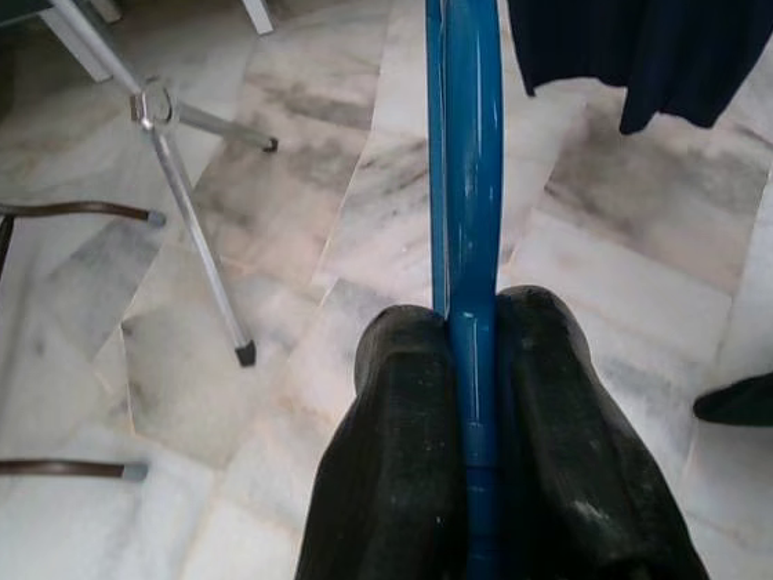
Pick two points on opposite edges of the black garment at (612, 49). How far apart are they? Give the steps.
Actual span ≈ 31.3 cm
Opposite edges: (516, 49), (762, 49)
Apparent span = 762 - 516 = 246 px
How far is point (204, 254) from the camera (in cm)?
75.1
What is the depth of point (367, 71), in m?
1.102
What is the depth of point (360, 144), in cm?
100.5
